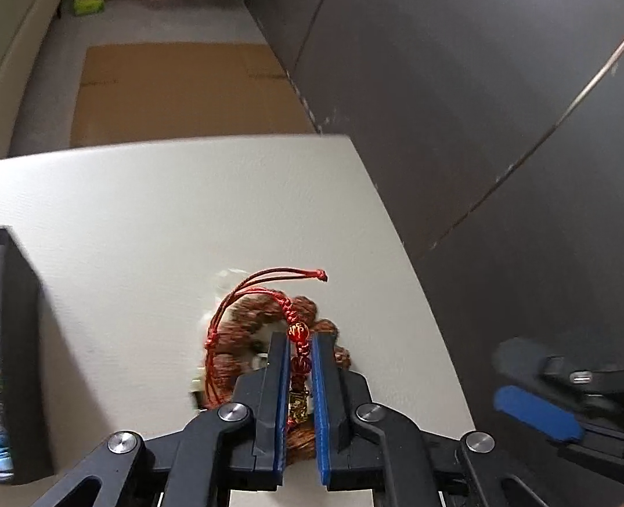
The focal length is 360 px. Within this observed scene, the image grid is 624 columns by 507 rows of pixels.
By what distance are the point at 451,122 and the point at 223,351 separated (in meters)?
0.57

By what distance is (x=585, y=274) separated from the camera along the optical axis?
40.1 centimetres

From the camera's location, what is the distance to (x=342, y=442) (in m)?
0.07

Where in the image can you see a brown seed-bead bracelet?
(246, 317)

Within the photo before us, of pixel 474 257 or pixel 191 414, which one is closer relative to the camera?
pixel 191 414

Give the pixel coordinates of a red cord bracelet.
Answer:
(273, 291)

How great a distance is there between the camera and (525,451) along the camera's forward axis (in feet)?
1.63

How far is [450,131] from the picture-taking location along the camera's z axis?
58.2 centimetres

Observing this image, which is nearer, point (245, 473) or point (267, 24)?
point (245, 473)

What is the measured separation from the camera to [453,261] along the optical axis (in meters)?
0.63

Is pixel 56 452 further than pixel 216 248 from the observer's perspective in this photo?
No

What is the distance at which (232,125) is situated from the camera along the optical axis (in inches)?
35.00

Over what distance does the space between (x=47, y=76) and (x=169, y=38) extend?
449mm

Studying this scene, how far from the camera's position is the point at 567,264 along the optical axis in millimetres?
428

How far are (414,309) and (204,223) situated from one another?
6.05 inches

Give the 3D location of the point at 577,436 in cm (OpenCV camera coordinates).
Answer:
(15.3, 10.5, 14.2)

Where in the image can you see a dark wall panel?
[499,50]

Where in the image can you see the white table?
(122,207)

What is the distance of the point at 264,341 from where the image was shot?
0.19 meters

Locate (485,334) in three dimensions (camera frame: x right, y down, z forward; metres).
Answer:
(0.313, 0.146, 0.579)

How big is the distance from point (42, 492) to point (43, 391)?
57 millimetres
